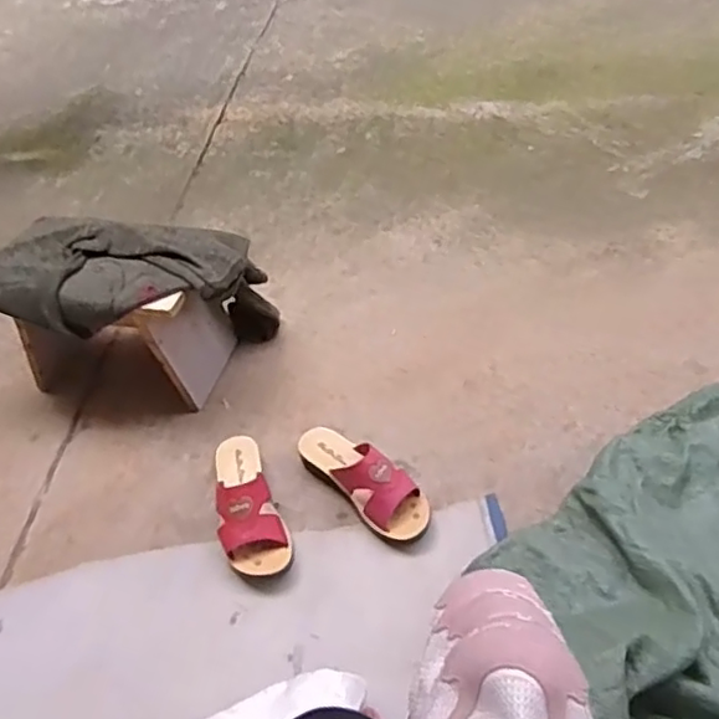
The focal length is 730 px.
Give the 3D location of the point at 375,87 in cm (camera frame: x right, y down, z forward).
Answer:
(4.4, -74.9, 198.6)

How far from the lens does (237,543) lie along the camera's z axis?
3.154ft

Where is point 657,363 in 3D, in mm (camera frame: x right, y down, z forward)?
(475, 5, 1174)

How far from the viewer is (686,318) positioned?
1.24m

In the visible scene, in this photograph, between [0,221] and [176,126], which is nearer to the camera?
[0,221]

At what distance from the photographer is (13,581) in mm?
1016

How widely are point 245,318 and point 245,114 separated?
2.840ft

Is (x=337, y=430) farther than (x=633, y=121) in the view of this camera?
No

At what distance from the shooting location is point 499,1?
2.36 meters

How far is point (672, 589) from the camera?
868mm

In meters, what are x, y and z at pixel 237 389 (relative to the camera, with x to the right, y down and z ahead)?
(-0.202, 0.049, 1.218)

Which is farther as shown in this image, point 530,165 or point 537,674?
point 530,165

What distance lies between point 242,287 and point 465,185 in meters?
0.64

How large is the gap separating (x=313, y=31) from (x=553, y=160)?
3.544 feet

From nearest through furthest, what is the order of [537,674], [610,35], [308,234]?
1. [537,674]
2. [308,234]
3. [610,35]

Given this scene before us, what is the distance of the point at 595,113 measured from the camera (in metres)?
1.82

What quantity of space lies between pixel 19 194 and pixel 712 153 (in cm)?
158.3

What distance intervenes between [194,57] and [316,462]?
1.64 m

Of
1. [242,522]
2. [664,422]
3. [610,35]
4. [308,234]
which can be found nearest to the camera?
[242,522]

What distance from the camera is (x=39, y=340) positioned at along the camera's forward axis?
128.6 centimetres

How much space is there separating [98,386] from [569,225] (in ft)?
3.10

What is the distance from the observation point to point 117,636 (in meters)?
0.94

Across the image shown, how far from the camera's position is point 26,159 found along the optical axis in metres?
1.84
